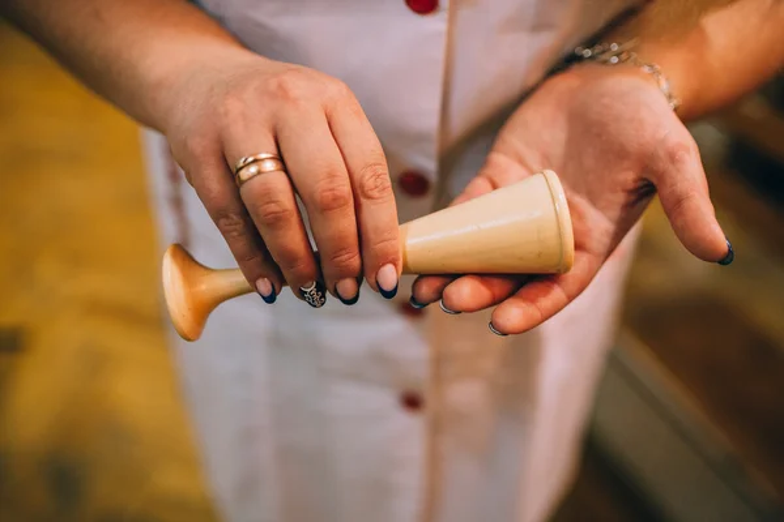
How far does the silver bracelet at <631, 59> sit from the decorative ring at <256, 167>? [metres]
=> 0.21
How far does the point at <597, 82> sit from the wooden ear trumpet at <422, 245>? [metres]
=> 0.12
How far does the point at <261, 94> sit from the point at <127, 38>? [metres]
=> 0.10
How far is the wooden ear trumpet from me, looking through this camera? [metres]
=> 0.44
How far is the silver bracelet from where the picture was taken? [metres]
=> 0.50
